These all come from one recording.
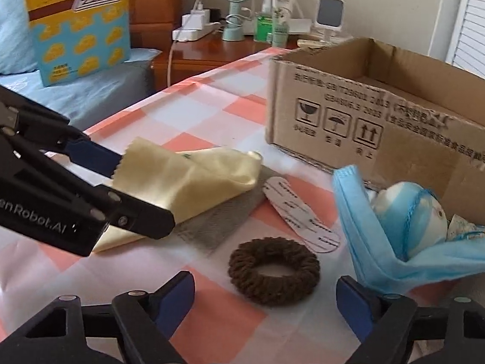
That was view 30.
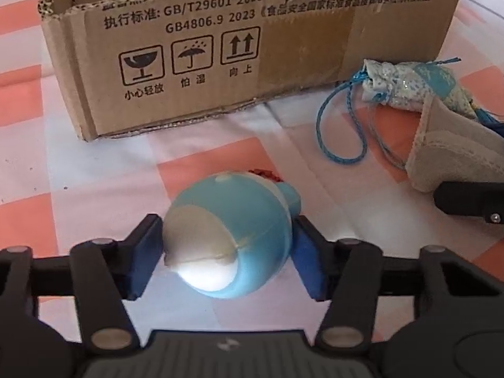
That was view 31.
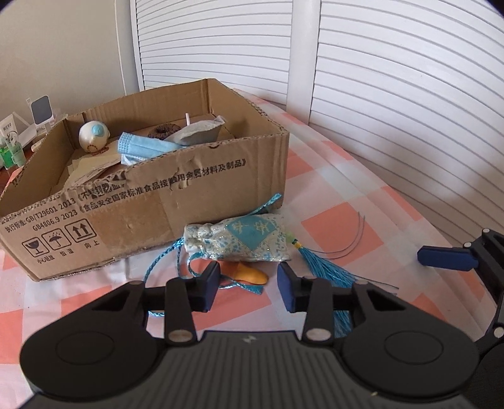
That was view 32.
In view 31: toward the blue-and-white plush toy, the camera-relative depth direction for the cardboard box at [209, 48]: closer
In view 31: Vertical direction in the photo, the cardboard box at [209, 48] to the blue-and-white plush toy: down.
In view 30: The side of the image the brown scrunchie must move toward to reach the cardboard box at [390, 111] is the right.
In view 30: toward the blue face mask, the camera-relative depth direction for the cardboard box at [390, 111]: closer
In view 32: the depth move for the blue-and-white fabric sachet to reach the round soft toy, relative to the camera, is farther
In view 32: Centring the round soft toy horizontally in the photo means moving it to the right.
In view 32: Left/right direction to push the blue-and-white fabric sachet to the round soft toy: left.
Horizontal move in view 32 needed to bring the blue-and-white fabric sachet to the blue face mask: left.
